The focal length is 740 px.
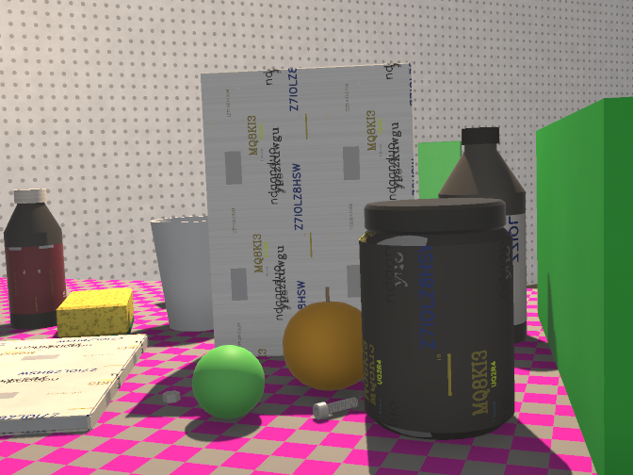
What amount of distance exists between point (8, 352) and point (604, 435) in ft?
1.482

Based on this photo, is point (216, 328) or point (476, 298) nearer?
point (476, 298)

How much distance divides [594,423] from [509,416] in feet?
0.200

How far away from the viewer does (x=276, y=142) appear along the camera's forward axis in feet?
1.841

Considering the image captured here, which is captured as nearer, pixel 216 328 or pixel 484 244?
pixel 484 244

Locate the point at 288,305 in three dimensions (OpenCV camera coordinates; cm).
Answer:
(-2.1, 5.3, 57.3)

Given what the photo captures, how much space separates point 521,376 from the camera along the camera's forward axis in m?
0.502

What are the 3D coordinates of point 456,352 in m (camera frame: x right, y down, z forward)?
(0.072, 0.059, 0.383)

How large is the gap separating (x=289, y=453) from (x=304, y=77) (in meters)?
0.288

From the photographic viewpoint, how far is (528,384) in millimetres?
483

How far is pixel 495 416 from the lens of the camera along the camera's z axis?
39.4 cm

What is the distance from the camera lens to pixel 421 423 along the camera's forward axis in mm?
389

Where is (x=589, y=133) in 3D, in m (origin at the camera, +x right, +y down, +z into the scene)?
(0.129, -0.049, 0.352)

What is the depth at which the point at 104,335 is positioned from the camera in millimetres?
648

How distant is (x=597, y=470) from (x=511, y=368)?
7.5 centimetres

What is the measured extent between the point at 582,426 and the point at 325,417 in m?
0.140

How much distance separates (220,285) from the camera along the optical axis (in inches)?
22.62

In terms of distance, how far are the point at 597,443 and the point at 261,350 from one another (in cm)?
29.2

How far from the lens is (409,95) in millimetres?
552

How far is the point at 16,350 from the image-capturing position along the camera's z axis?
0.590 m
